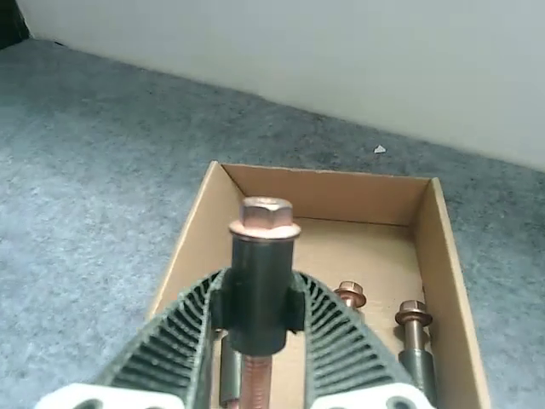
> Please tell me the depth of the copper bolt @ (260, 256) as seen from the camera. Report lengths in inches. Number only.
4.3
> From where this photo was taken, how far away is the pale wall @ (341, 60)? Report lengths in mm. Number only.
358
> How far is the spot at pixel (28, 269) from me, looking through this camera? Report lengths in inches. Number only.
10.8
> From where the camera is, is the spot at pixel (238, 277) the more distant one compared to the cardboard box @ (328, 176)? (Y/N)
N
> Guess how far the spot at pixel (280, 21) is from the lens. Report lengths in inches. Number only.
14.3
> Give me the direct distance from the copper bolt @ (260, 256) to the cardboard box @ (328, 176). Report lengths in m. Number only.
0.162
